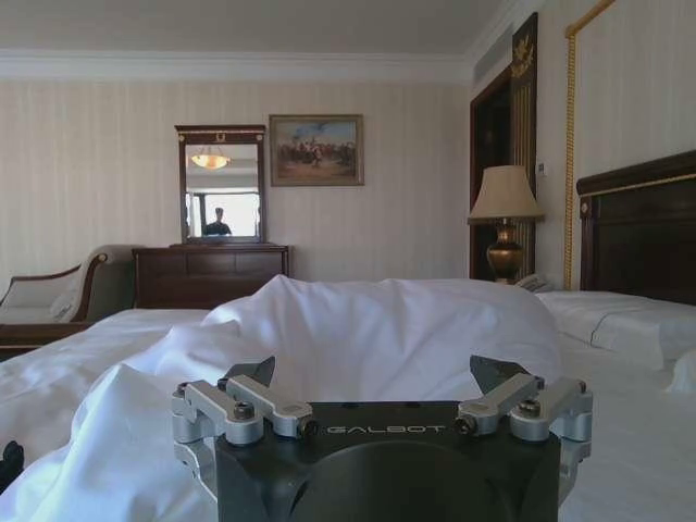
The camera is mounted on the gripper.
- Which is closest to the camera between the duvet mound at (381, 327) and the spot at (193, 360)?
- The spot at (193, 360)
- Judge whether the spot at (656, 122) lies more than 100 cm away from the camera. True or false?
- True
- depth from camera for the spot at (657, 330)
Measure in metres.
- 1.135 m
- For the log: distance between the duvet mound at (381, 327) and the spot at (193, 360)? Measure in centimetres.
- 29.2 cm
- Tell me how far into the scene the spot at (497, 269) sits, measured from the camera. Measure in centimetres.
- 248.7 cm
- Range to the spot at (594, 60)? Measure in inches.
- 78.7 in
